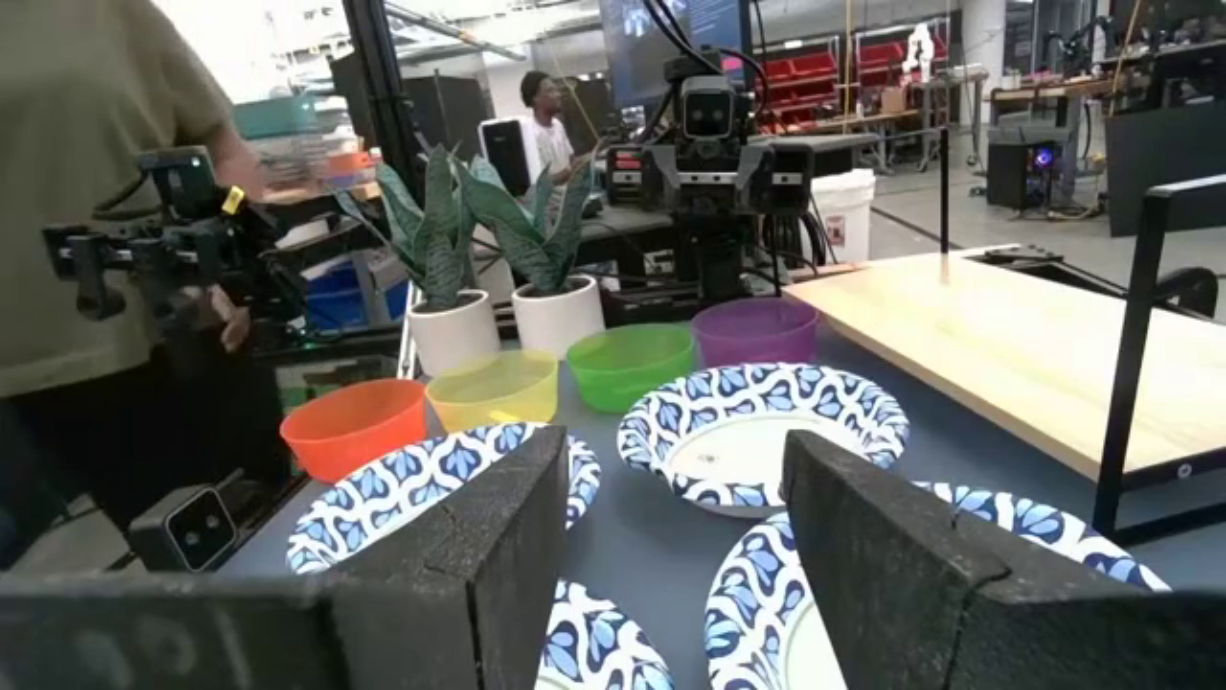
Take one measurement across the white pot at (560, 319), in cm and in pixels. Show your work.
True size ≈ 8.9 cm
Edges: (518, 325), (599, 311)
Size in the image = √((599 − 518)² + (325 − 311)²) = 82 px
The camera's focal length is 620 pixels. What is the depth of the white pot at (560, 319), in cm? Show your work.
Distance from the camera = focal length × true size ÷ size in the image = 620 × 8.9 ÷ 82 = 67.3 cm
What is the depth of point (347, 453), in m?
0.47
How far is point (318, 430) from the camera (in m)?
0.53
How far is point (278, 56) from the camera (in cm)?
337.5
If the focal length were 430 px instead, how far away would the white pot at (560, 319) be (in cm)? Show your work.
Distance from the camera = focal length × true size ÷ size in the image = 430 × 8.9 ÷ 82 = 46.7 cm
